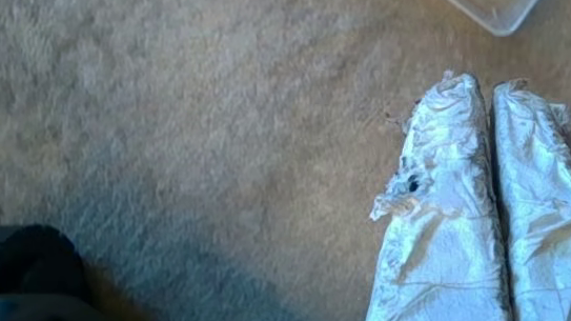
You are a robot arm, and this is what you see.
The image puts the spot at [349, 246] at a depth of 21 in.
From where the picture was taken, the spot at [231, 216] is about 22 in away.
The depth at the spot at [90, 39] is 22 in.
